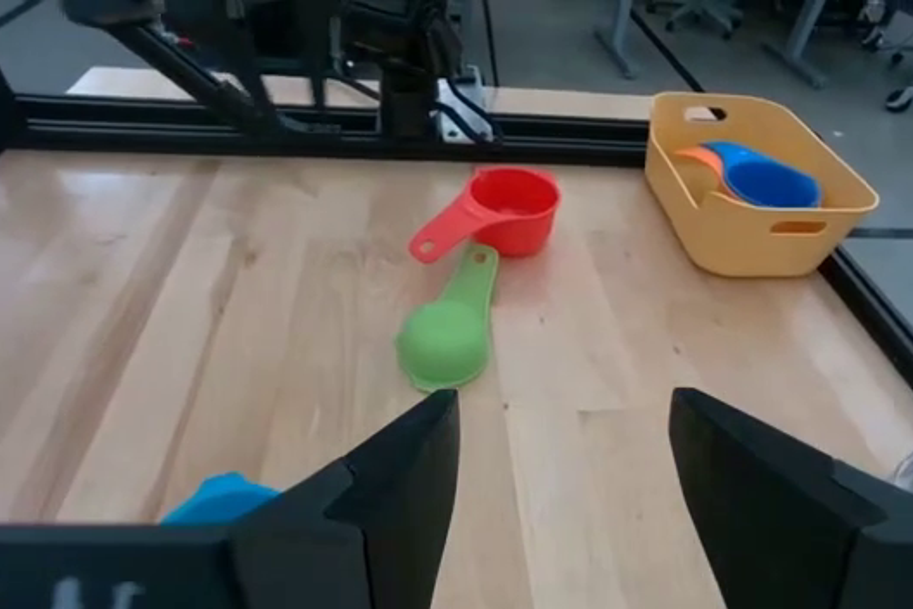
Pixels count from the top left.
To back off from the handle @ 462,218, should the gripper head left or right in the camera's view?
1. right
2. left
1
Shifting the gripper to the camera's left: is that moving closer to the handle @ 462,218?
1. no
2. yes
2
If the camera panned right, would the yellow-orange basket @ 746,241's distance from the centre of the view grow?
1. yes
2. no
2
